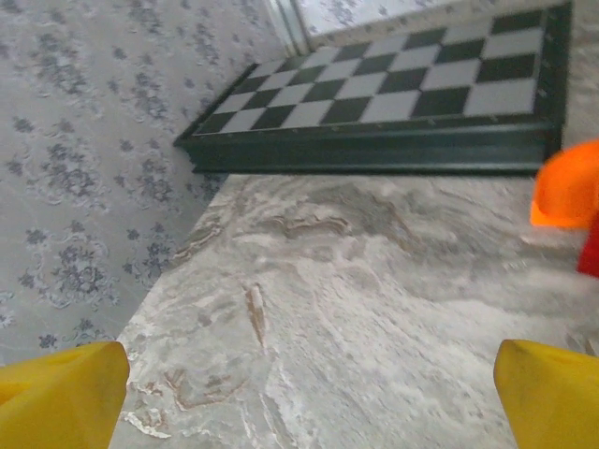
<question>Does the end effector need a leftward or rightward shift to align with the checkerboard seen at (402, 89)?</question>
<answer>right</answer>
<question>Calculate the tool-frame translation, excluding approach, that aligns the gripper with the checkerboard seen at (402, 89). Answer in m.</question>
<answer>right by 0.079 / up by 0.042</answer>
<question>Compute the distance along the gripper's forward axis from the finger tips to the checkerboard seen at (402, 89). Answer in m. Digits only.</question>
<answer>0.260</answer>
